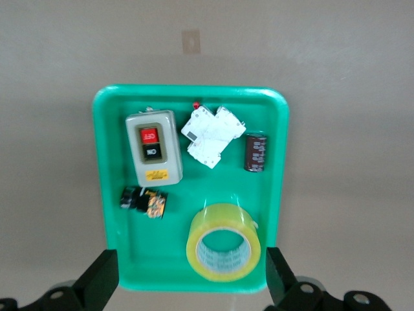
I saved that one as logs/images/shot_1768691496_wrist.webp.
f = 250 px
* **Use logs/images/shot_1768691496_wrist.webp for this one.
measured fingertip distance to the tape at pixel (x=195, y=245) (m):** 0.214
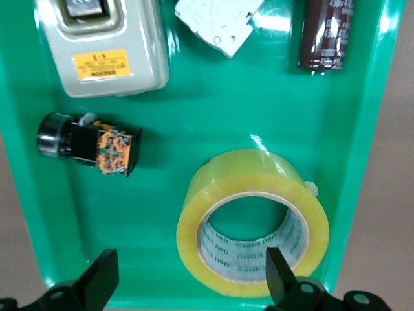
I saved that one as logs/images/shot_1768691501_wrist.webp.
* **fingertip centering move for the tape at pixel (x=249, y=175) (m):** right by 0.037, up by 0.051
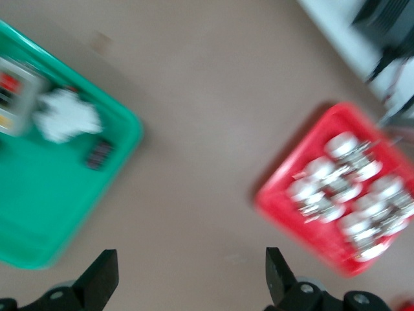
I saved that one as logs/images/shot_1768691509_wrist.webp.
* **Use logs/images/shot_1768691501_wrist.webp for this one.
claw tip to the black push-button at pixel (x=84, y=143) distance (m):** 0.109
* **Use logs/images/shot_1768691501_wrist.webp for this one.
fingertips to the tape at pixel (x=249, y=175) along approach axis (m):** 0.007
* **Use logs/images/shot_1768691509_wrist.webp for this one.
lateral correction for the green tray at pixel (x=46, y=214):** left
